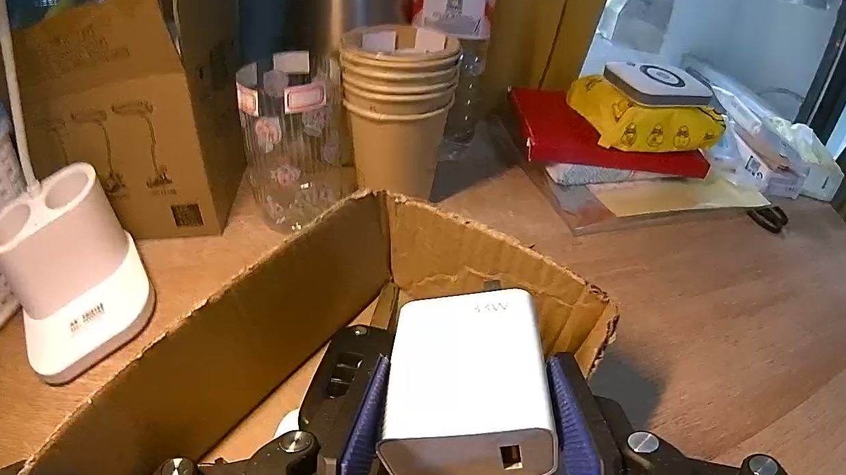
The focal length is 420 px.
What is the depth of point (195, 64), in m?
0.181
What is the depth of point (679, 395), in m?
0.206
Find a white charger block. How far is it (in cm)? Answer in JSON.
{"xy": [471, 385], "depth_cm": 10.5}
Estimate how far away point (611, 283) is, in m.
0.262
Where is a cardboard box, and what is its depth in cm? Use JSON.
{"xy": [230, 331], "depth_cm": 14.8}
